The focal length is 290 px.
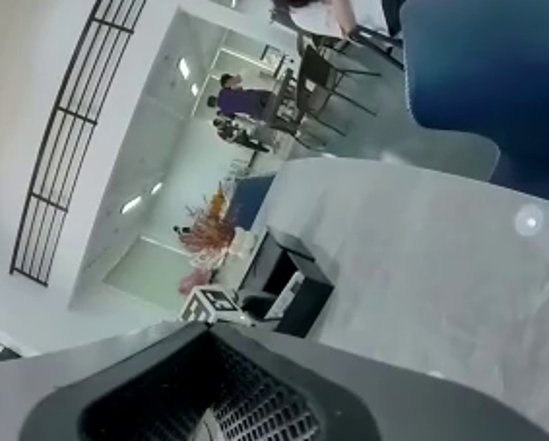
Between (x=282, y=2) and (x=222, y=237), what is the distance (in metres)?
1.21

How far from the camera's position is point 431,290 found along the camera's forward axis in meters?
0.30

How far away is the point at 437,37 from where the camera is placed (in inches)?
14.93

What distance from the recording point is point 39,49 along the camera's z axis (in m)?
2.94

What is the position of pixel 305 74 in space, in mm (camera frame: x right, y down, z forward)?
(254, -1035, 1983)

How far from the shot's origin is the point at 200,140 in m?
4.95

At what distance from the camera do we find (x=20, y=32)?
8.981 ft

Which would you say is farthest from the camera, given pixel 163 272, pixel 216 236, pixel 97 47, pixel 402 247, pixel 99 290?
pixel 163 272

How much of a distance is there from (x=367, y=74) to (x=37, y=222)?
16.395 ft

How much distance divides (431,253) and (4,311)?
17.016 feet

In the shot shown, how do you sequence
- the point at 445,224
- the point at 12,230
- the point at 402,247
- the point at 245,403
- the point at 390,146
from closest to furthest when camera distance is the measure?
the point at 245,403 → the point at 445,224 → the point at 402,247 → the point at 390,146 → the point at 12,230

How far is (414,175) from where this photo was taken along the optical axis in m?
0.40

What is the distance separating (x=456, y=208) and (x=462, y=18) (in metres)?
0.25

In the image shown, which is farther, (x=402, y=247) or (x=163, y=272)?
(x=163, y=272)

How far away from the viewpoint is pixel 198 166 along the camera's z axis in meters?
5.06

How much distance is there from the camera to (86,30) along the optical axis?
120.58 inches

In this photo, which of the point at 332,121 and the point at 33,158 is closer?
the point at 332,121

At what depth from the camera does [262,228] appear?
3.467 feet

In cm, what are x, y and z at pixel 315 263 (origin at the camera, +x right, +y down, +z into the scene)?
(7.9, 8.2, 57.7)

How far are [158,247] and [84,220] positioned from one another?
1.67 meters

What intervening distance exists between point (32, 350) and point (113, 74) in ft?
13.41

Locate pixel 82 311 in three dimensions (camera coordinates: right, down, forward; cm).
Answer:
(-310.9, 162.8, 418.5)

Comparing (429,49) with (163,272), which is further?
(163,272)
